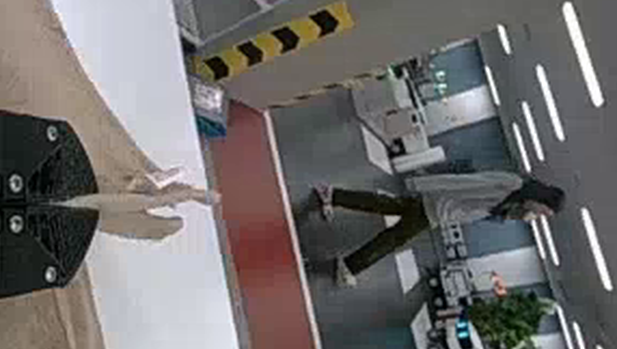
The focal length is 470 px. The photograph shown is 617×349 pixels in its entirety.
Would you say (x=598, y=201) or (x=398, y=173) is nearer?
(x=598, y=201)

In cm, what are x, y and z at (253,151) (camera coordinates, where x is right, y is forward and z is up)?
(-35.2, 293.4, 14.0)

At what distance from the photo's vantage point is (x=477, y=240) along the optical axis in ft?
42.228

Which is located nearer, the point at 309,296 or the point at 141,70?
the point at 141,70

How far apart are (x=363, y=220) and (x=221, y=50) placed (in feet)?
10.942

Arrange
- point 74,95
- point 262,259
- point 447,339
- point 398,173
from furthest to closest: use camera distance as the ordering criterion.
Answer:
point 398,173 > point 447,339 > point 262,259 > point 74,95

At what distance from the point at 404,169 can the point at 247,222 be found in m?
6.789

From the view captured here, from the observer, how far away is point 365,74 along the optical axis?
110.41 inches

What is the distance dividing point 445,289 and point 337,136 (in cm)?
508.3

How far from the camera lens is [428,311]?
26.030 ft

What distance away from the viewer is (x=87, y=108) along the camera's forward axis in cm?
32.9

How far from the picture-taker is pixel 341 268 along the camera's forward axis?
13.041ft

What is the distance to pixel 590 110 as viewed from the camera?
6.079m

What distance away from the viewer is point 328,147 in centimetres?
467.3

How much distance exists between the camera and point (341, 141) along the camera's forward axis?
5.329 meters

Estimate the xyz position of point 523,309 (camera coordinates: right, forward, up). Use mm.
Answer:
(3680, 8416, -2346)

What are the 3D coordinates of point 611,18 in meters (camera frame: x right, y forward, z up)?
(2.795, 4.771, 1.447)

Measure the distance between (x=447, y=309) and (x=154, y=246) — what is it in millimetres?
8999

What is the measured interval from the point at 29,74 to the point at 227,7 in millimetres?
2093

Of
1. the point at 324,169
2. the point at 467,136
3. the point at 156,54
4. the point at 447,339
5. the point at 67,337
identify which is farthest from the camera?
the point at 467,136

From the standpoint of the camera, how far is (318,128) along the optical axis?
4.458m

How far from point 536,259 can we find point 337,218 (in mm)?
9888

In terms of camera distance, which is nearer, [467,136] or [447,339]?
[447,339]
